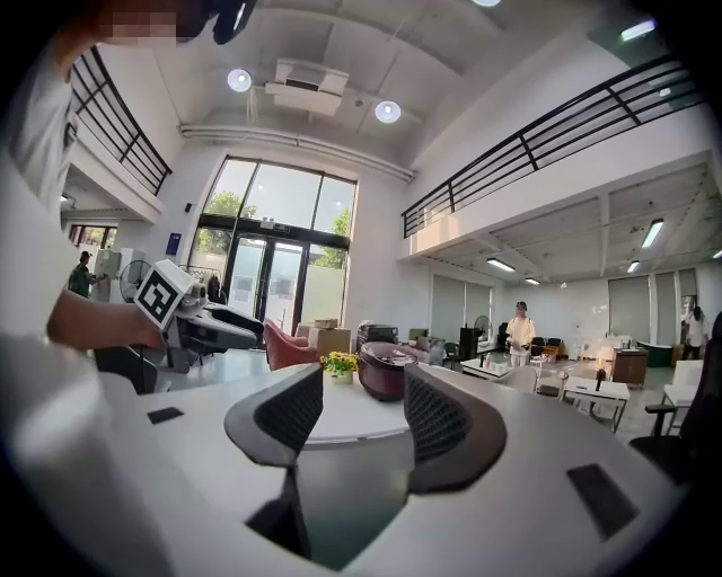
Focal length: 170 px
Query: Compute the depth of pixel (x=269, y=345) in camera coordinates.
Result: about 1.86 metres
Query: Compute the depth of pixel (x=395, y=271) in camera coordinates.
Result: about 4.07 metres
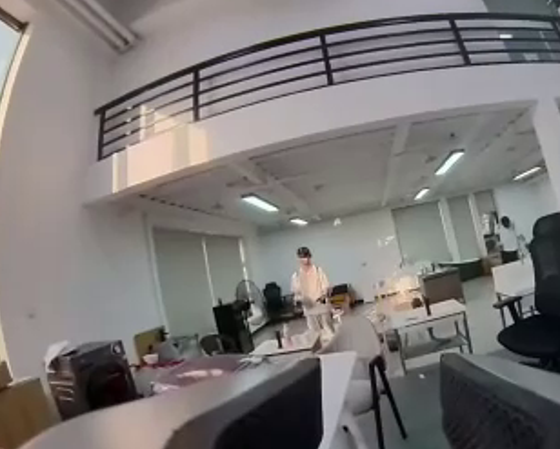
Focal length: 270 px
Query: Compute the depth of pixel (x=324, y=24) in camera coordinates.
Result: about 2.83 metres
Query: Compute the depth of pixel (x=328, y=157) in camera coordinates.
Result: about 3.63 metres
